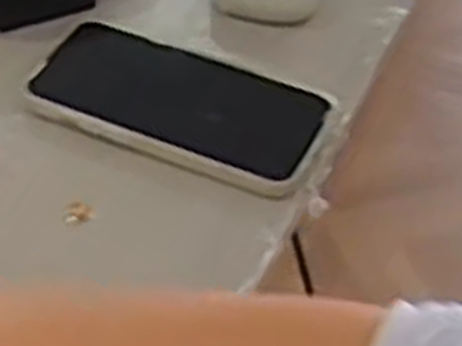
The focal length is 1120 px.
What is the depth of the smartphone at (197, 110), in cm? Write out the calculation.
Opposite edges: (45, 60), (313, 153)
True size across the view ≈ 14.2 cm
Size in pixels = √((313 − 45)² + (153 − 60)²) = 284 px
Distance = focal length × true size / size in pixels = 1120 × 14.2 / 284 = 56.0 cm
